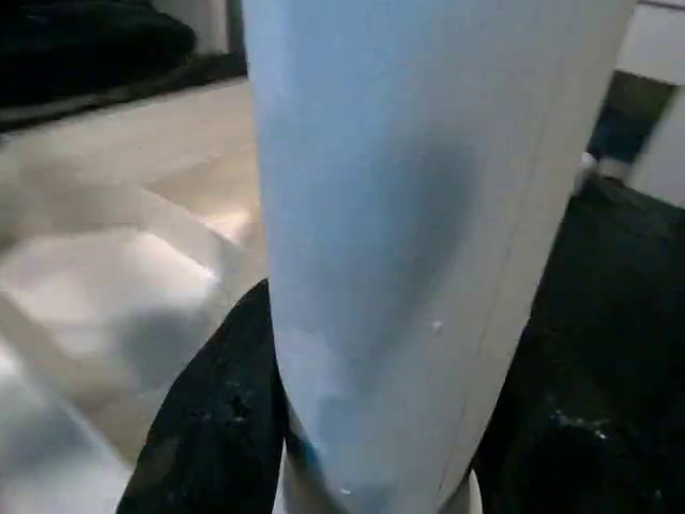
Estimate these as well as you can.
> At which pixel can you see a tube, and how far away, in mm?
429,215, 47 mm
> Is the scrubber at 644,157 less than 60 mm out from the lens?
not found
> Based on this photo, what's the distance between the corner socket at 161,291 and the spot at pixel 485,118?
no corner socket in this image
